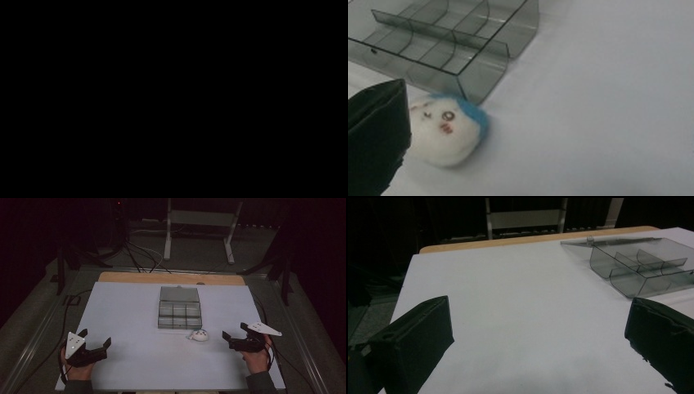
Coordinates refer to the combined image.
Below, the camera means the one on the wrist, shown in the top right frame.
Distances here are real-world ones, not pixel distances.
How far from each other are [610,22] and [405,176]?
0.754ft

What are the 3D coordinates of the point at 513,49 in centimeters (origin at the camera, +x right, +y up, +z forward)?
(-0.7, 4.3, 26.1)

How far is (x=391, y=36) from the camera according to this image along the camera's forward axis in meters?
0.28

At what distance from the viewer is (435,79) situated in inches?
8.72

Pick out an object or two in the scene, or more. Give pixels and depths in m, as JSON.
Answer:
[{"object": "plush toy", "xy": [445, 132], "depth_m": 0.189}]

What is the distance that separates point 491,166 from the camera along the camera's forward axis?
0.20 m

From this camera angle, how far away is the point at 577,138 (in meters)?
0.21

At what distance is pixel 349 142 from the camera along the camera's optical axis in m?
0.06

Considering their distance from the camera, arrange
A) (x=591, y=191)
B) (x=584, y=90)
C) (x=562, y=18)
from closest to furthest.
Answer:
(x=591, y=191)
(x=584, y=90)
(x=562, y=18)

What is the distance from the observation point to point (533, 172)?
19.9 centimetres

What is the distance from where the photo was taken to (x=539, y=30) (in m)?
0.30

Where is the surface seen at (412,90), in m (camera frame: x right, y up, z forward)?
(-0.095, 0.007, 0.261)

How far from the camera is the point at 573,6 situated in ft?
1.05

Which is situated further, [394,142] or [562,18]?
[562,18]

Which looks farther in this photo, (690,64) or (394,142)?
(690,64)

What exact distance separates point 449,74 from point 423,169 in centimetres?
6.9

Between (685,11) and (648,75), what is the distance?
0.10 m

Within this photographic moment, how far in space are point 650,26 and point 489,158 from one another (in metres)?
0.20
